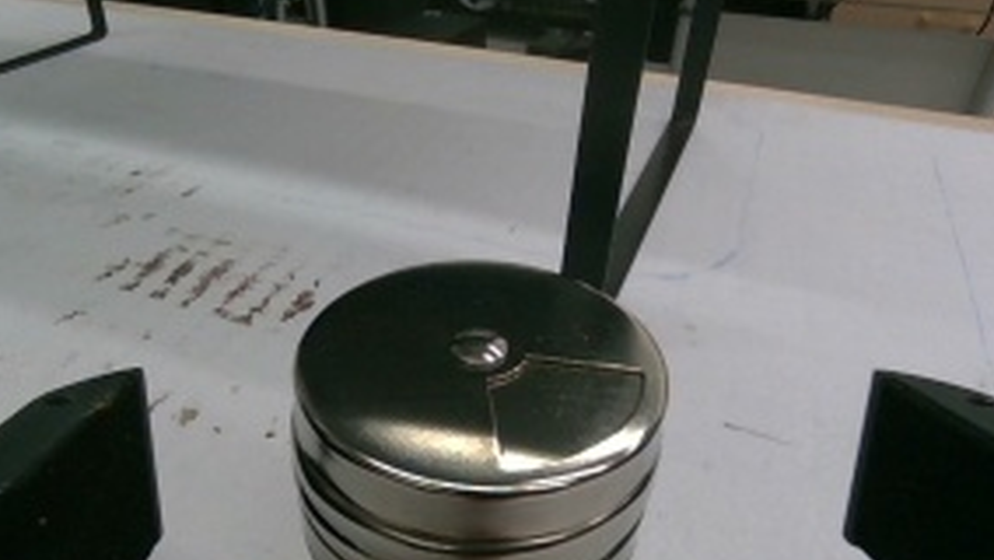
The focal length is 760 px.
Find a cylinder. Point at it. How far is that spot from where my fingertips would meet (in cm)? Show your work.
Where the fingertips would meet: at (490, 399), depth ≈ 11.2 cm
Cylinder: at (484, 376), depth ≈ 8.0 cm
Ahead = object depth - fingertip depth = 8.0 - 11.2 = -3.2 cm
Right of the fingertips ≈ -0.3 cm
Down from the fingertips ≈ -0.4 cm
Distance = sqrt(ahead^2 + right^2 + down^2) = sqrt((-3.2)^2 + (-0.3)^2 + (-0.4)^2) = 3.2 cm
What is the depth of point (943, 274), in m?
0.251
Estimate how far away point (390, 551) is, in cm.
7.6
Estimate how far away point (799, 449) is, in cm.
18.4
